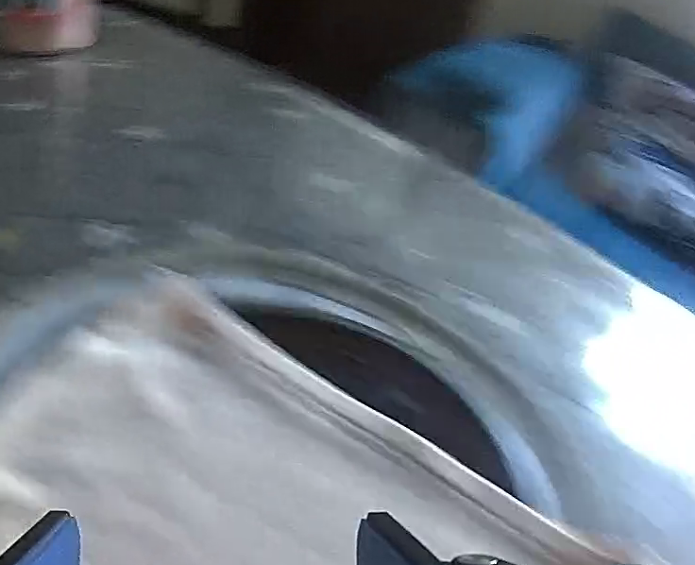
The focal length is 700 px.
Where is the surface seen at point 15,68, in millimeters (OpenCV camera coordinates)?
(-274, -191, 534)

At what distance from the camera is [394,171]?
52.7cm

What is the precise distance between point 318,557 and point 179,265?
0.600 feet

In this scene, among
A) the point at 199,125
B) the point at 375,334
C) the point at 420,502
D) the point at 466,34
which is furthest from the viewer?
the point at 466,34

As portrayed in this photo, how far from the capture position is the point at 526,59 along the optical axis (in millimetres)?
1454

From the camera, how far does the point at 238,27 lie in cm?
236.4

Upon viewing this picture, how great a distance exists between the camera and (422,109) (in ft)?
3.929

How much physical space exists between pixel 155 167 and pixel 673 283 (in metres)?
1.134

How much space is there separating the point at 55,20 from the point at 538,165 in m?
1.148

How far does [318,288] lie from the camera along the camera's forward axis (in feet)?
1.266

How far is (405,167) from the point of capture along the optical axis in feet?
1.772

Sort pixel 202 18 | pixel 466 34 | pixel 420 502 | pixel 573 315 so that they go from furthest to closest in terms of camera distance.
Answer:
pixel 202 18 → pixel 466 34 → pixel 573 315 → pixel 420 502

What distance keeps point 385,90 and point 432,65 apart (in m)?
0.106

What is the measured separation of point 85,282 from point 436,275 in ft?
0.682

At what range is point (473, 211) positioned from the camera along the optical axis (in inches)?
20.10

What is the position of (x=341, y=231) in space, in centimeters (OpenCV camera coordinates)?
(-0.3, -3.1, 43.9)

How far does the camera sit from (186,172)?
450 millimetres

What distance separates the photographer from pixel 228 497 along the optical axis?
261 mm

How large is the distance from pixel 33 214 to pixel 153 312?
11.3 centimetres

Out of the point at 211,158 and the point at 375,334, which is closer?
the point at 375,334

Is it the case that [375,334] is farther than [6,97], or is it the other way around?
[6,97]

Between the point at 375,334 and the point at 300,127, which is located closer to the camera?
the point at 375,334

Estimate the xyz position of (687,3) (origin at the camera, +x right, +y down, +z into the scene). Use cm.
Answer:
(93.5, -75.2, 162.2)
